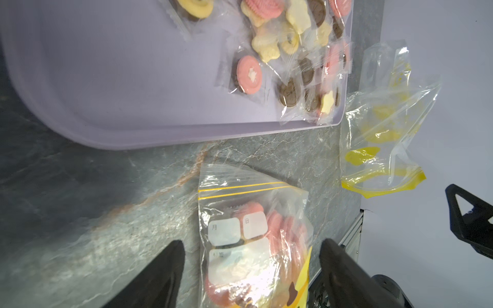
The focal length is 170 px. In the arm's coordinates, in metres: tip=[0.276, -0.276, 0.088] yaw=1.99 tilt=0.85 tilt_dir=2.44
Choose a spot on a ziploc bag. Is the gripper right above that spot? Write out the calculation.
Ziploc bag: at (255, 229)
Going straight down, the gripper lands at: (187, 208)
Error right in the image: about 0.049 m
Error up in the image: about -0.024 m
Image right, in the arm's axes = (cos(yaw), sin(yaw)) = (cos(1.99), sin(1.99)) = (-0.407, 0.913)
Image up, in the arm's axes = (-sin(yaw), cos(yaw)) = (-0.913, -0.407)
Move = error right * image right + error up * image up = 0.049 * (-0.407, 0.913) + (-0.024) * (-0.913, -0.407) = (0.002, 0.055) m
Target = tip + move = (0.276, -0.276) + (0.002, 0.055) = (0.278, -0.221) m
Distance to move = sqrt(0.002^2 + 0.055^2) = 0.055 m
Lined up (within 0.02 m)? 0.055 >= 0.02, so no
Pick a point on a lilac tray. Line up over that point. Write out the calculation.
Lilac tray: at (110, 77)
Going straight down, the gripper lands at: (187, 208)
Error right in the image: about -0.044 m
Error up in the image: about 0.088 m
Image right, in the arm's axes = (cos(yaw), sin(yaw)) = (cos(1.99), sin(1.99)) = (-0.407, 0.913)
Image up, in the arm's axes = (-sin(yaw), cos(yaw)) = (-0.913, -0.407)
Move = error right * image right + error up * image up = -0.044 * (-0.407, 0.913) + 0.088 * (-0.913, -0.407) = (-0.062, -0.076) m
Target = tip + move = (0.276, -0.276) + (-0.062, -0.076) = (0.214, -0.352) m
Distance to move = sqrt((-0.062)^2 + (-0.076)^2) = 0.098 m
Lined up before moving (within 0.02 m)? 0.098 >= 0.02, so no
